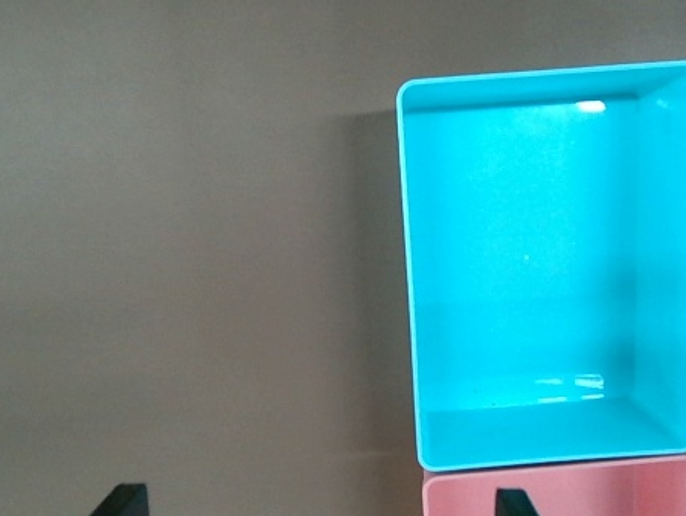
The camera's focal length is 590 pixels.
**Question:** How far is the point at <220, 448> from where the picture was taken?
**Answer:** 597 millimetres

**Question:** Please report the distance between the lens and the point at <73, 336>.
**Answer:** 585 millimetres

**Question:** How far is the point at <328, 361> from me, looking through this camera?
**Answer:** 581 millimetres

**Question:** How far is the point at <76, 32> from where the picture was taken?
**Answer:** 547 millimetres

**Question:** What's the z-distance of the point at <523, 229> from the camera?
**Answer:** 557 millimetres

